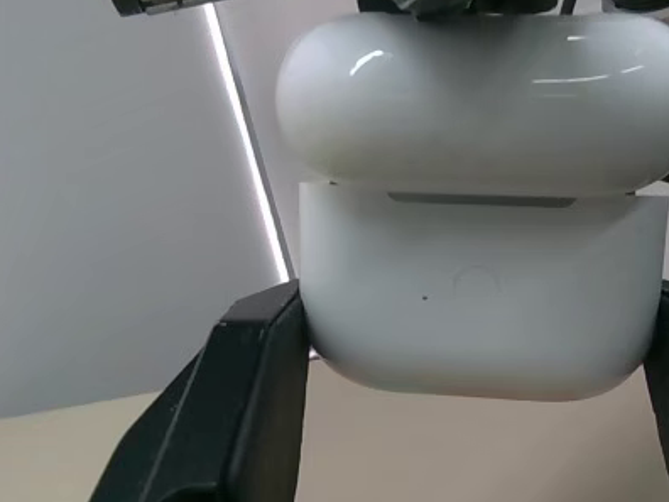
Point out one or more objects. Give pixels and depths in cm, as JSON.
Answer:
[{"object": "white case", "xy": [484, 283], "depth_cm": 8.3}]

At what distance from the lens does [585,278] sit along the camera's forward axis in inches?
3.17

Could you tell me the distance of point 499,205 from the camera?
0.270 feet

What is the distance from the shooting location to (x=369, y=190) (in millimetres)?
85

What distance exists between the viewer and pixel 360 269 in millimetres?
87

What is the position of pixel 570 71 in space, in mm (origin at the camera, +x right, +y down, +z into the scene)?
(26, -20, 71)

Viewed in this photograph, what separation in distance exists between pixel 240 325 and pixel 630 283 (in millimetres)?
49

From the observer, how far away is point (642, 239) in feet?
0.26

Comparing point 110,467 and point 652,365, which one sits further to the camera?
point 652,365

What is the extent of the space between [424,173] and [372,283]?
17 mm

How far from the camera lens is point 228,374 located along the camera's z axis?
0.243ft

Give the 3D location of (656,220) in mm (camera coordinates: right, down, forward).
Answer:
(41, -4, 81)

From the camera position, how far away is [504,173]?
0.08 m

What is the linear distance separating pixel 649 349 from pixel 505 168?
3.8cm

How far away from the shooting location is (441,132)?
0.244 feet

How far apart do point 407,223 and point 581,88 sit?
0.03 meters
